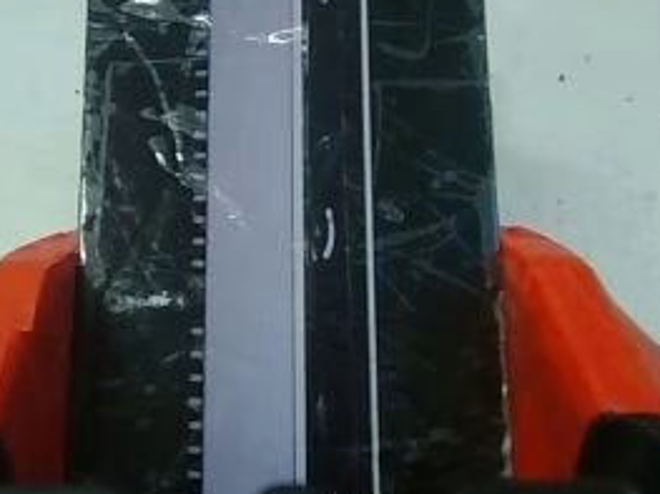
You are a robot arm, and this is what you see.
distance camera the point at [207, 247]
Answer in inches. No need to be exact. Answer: 4 in
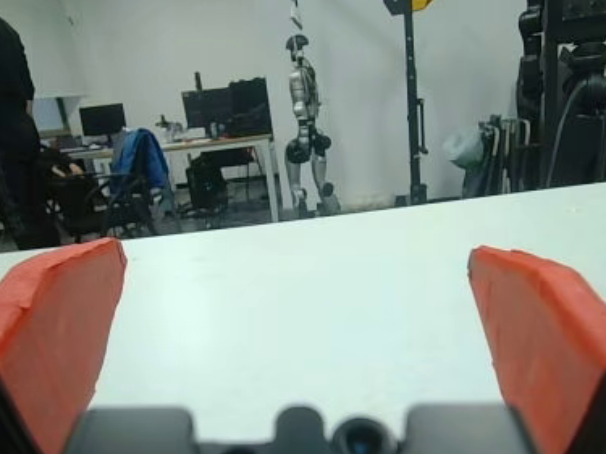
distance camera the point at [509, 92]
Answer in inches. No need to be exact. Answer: 104 in
